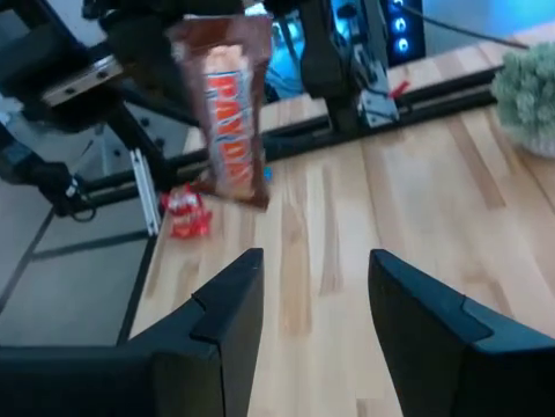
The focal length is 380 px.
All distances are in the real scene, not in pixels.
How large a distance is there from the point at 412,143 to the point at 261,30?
1.564ft

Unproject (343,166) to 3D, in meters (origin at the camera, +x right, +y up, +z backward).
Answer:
(0.110, 0.070, -0.617)

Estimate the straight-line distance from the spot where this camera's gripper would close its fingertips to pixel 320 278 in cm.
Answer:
39.8

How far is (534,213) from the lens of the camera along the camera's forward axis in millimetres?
445

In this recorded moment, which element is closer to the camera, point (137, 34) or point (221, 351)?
point (221, 351)

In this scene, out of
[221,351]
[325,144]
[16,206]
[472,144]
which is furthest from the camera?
[16,206]

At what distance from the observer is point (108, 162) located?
2.530 m

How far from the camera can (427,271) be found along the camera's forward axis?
450 millimetres

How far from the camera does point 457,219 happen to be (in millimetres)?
479

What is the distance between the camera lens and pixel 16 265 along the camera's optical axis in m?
2.271

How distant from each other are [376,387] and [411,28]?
2114 mm

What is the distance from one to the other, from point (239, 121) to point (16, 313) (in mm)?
2330

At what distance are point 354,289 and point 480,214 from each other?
0.188 m

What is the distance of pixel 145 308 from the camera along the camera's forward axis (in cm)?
57.3

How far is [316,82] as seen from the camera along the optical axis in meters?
0.557

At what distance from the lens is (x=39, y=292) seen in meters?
2.036

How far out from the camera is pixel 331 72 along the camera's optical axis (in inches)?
21.26

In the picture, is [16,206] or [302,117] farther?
[16,206]

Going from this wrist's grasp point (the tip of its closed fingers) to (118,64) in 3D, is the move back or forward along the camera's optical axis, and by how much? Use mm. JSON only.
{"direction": "forward", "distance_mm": 91}

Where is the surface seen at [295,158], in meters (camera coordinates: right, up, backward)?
(0.033, 0.090, -0.674)

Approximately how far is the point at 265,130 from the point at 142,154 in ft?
0.796

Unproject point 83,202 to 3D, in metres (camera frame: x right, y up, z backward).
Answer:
(-0.412, 0.014, -0.811)

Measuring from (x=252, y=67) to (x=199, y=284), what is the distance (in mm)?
445

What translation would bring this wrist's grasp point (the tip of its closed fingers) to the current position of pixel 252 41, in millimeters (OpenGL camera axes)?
(-26, 95, -63)

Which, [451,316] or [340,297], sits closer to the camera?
[451,316]

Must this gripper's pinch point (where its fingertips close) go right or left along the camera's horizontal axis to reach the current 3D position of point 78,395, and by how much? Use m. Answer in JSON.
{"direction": "left", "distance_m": 0.032}

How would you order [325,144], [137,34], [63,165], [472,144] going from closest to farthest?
1. [137,34]
2. [472,144]
3. [325,144]
4. [63,165]
